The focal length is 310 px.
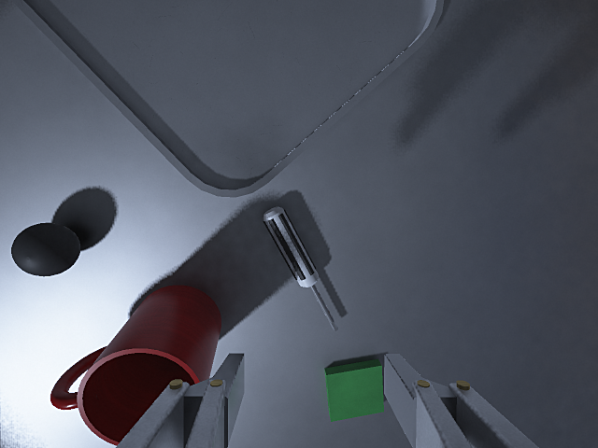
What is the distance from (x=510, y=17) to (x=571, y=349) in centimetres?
34.0

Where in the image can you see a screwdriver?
(294, 254)

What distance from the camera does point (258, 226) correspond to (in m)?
0.264

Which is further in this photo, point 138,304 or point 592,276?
point 592,276

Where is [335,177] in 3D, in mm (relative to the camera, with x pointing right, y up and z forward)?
(31, 39, 262)

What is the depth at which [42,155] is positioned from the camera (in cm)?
23.3

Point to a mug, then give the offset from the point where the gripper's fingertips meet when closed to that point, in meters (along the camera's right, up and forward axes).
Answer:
(143, 377), offset (-0.132, -0.050, 0.097)

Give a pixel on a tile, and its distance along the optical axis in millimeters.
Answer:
(354, 389), 302 millimeters

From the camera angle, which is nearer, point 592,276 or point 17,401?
point 17,401

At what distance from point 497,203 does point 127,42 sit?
33.1cm

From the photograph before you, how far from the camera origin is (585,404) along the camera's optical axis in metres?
0.356

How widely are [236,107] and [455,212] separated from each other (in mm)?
212

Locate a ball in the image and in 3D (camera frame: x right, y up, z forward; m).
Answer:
[46,249], at (-0.175, -0.018, 0.213)

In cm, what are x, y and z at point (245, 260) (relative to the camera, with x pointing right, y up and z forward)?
(-4.7, -3.2, 27.0)

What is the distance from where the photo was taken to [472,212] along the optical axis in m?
0.284

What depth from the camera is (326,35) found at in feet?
0.766

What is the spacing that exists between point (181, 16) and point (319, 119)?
122 mm

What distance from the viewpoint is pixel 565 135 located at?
0.911 ft

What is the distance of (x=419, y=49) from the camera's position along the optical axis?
0.246m

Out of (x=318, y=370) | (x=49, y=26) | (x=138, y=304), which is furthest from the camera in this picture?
(x=318, y=370)

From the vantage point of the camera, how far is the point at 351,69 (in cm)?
24.1
